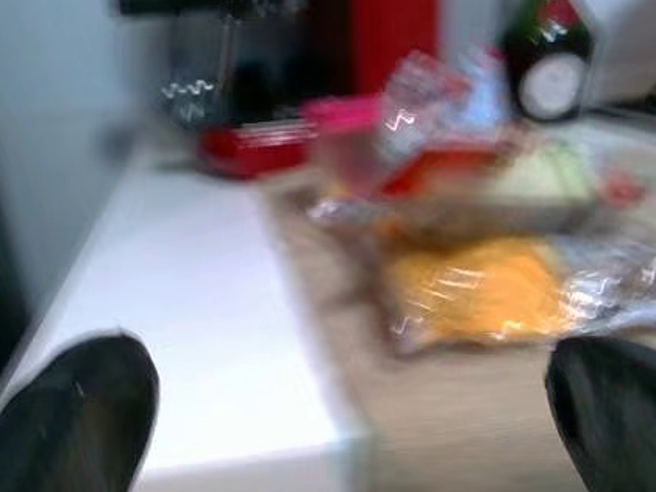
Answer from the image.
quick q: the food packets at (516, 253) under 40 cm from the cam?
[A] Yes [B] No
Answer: A
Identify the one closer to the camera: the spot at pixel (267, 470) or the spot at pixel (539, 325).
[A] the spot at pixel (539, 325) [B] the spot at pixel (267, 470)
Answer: B
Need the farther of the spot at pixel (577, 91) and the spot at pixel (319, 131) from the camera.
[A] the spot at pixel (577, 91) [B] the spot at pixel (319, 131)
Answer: A
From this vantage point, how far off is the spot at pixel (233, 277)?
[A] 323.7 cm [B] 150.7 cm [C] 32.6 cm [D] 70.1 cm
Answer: C
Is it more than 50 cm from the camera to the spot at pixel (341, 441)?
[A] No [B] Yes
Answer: A
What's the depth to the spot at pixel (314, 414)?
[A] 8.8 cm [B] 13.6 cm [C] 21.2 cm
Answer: C
